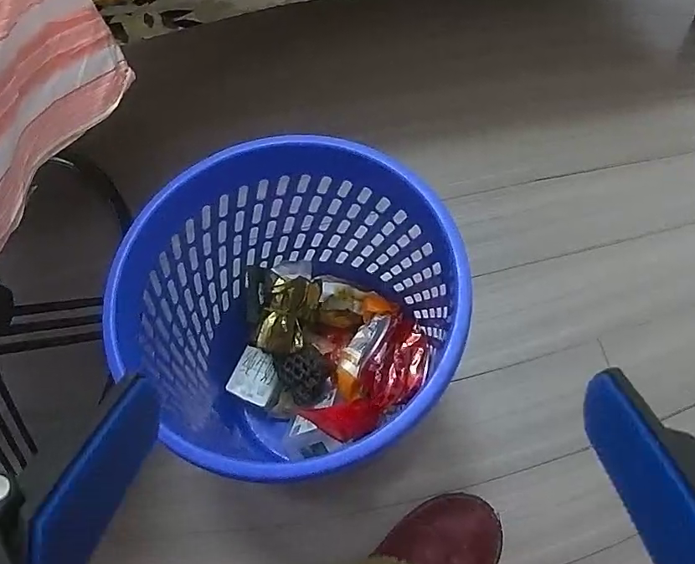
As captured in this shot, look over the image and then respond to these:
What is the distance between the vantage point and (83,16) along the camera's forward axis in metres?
0.440

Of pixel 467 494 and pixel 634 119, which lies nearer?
pixel 467 494

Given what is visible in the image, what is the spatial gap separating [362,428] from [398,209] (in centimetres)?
19.4

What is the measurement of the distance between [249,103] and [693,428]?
0.767m

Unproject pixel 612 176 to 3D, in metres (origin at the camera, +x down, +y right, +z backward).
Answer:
(-0.143, 0.371, -0.644)

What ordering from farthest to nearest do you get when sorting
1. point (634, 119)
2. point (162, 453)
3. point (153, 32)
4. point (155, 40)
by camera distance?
point (155, 40)
point (634, 119)
point (153, 32)
point (162, 453)

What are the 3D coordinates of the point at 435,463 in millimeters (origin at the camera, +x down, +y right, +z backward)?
(195, 92, -522)

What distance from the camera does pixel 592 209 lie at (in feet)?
2.047

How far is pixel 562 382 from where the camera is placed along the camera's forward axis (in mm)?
537

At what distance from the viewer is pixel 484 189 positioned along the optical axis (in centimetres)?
65.3

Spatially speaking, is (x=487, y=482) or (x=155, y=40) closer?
(x=487, y=482)

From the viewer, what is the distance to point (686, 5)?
2.673 ft

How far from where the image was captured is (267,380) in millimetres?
520

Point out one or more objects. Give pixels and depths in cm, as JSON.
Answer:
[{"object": "blue basket", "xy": [168, 264], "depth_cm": 40.5}]

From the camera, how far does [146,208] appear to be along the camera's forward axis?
0.367m

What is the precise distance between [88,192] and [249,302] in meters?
0.382

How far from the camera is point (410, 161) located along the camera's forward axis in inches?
26.87

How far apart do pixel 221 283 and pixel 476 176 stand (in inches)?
14.58
